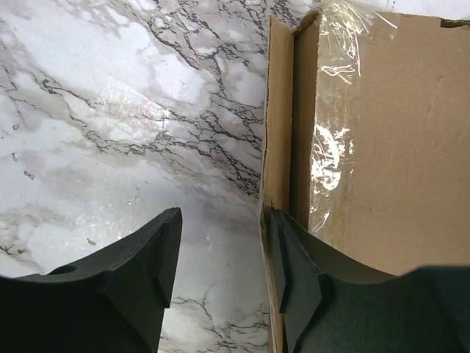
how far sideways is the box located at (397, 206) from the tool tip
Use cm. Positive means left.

-8.8

